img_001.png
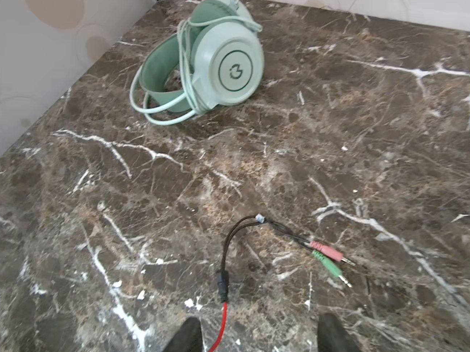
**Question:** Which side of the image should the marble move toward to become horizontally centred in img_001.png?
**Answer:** Left

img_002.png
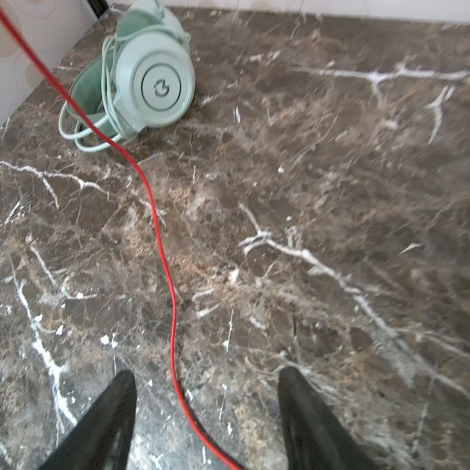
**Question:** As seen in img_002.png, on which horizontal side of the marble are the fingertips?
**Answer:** Left

